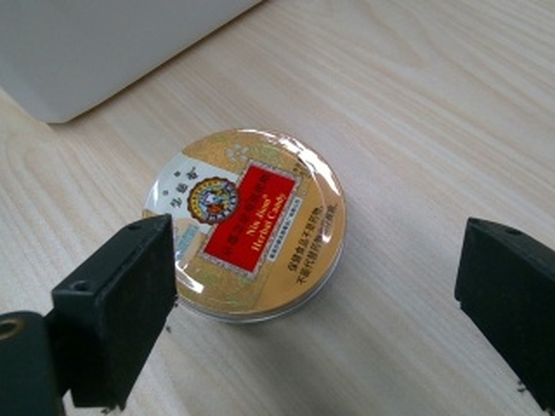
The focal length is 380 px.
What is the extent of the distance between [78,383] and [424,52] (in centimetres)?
20.4

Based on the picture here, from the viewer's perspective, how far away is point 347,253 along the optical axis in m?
0.148

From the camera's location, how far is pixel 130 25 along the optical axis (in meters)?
0.161

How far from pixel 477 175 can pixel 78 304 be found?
0.159 meters

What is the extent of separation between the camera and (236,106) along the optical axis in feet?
0.594

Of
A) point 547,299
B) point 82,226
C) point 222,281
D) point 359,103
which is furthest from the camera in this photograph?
point 359,103

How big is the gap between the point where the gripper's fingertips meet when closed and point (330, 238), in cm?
1.4

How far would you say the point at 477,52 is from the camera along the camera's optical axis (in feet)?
0.636

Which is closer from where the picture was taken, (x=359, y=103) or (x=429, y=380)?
(x=429, y=380)

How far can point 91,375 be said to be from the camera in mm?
64

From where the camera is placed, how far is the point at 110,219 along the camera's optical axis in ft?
0.513

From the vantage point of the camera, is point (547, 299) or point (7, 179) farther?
point (7, 179)

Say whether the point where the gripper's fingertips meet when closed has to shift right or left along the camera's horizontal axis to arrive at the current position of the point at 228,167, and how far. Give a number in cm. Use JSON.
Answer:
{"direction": "left", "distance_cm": 2.7}

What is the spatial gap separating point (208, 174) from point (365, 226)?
66 millimetres

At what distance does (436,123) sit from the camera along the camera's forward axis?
175mm

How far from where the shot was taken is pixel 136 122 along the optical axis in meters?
0.178

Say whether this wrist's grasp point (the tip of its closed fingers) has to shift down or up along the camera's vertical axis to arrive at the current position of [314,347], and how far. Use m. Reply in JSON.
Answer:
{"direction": "down", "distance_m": 0.043}

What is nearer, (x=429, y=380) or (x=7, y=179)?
(x=429, y=380)

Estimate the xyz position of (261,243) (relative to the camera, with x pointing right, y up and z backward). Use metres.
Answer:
(-0.005, -0.012, -0.124)

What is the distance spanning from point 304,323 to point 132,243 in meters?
0.080

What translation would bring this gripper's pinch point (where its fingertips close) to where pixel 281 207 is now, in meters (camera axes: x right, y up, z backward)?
(-0.008, 0.007, -0.017)

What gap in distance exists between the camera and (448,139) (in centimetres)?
17.1

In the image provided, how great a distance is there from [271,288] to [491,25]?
7.52 inches

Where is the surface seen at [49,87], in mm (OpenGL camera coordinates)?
(-94, 50, -154)

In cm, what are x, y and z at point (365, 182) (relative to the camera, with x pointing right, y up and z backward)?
(3.8, 1.1, -16.2)

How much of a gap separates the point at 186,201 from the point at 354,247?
0.067 metres

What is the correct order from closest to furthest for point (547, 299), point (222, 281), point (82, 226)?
point (547, 299) < point (222, 281) < point (82, 226)
